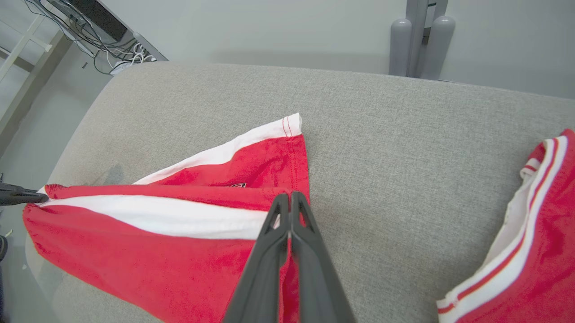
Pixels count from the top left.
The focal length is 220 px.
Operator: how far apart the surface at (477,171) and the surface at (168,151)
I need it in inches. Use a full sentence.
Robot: The actual distance between the surface at (477,171) and the surface at (168,151) is close to 14.2in.
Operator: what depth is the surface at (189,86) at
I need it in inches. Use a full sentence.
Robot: From the look of it, the surface at (189,86) is 14.5in from the camera.
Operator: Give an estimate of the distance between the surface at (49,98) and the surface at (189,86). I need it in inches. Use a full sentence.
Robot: A string stretched from the surface at (49,98) to the surface at (189,86) would measure 75.0in.
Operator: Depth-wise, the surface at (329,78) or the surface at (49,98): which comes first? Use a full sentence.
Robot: In this photo, of the surface at (329,78) and the surface at (49,98), the one closer to the camera is the surface at (329,78).
